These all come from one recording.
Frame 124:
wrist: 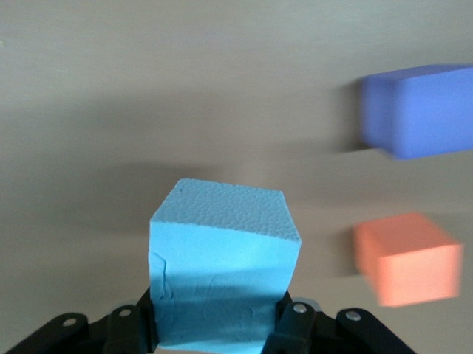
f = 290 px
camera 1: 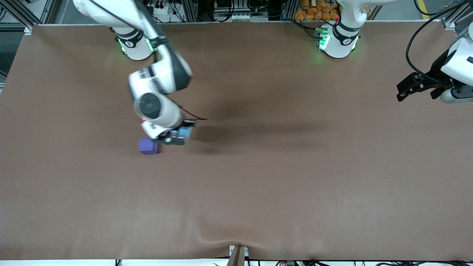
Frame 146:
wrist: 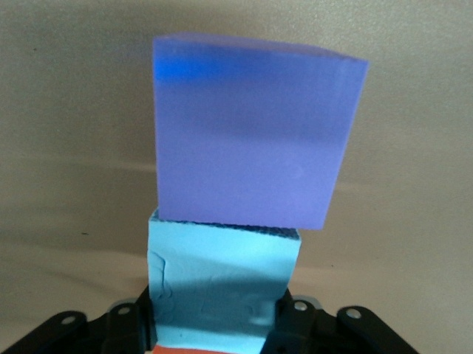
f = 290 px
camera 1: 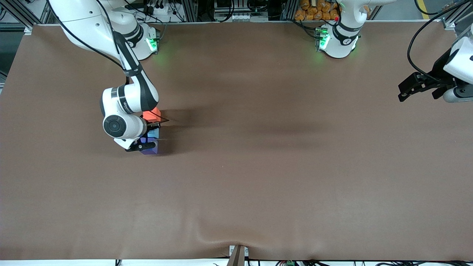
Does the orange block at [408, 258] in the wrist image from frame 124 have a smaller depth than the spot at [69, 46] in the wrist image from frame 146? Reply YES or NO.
NO
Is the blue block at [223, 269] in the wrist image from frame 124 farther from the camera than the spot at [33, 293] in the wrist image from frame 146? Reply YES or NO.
NO
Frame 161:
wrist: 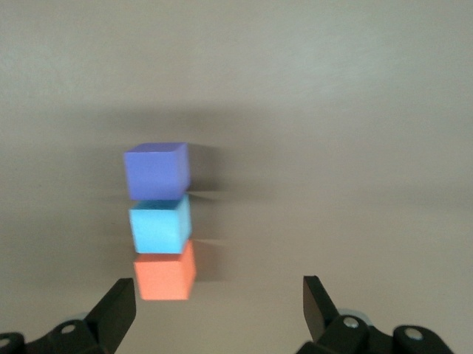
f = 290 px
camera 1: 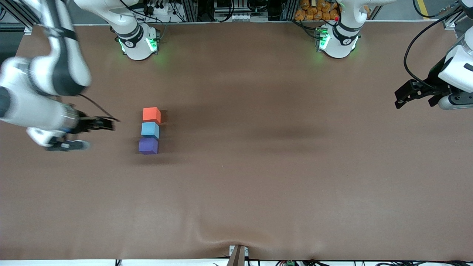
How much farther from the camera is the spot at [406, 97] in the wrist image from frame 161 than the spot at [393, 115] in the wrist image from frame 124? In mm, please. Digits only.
148
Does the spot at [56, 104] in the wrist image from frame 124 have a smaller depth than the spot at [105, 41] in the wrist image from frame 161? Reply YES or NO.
YES
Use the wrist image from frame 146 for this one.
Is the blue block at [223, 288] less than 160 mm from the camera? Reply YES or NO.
YES
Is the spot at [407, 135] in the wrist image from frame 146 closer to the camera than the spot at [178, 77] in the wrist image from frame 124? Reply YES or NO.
YES
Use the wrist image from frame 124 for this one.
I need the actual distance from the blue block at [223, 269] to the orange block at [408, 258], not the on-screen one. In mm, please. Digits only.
212
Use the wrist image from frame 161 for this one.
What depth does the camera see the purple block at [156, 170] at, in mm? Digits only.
337
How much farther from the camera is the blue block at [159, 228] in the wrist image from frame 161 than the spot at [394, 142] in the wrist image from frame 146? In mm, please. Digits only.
198
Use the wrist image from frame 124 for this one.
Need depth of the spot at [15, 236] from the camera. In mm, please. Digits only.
305
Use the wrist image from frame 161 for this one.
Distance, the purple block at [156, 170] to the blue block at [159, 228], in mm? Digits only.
74
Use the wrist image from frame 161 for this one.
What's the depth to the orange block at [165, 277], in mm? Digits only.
385
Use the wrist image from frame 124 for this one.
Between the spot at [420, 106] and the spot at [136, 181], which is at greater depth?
spot at [136, 181]
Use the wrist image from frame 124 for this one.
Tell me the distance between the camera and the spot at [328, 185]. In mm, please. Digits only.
289
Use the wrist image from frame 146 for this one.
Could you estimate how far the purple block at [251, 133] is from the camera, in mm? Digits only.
86
